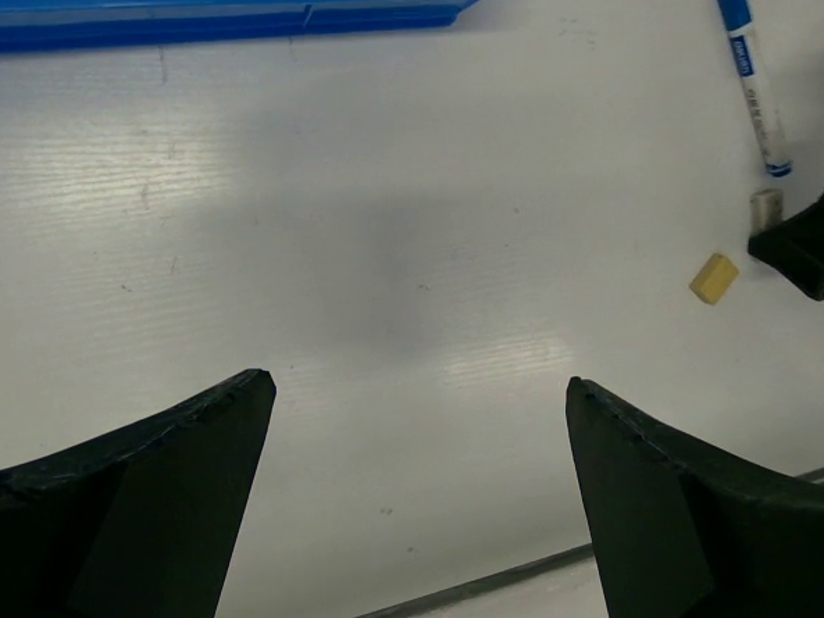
Q1. Distance, please: fingertips to the blue cap at (732,7).
A1. 36.1 centimetres

Q2. Where does the pen sit, left or right, with respect to the gripper?
A2. Right

Q3. How far is the pen in front of your fingers, counting only the direction they point?
A3. 27.0 centimetres

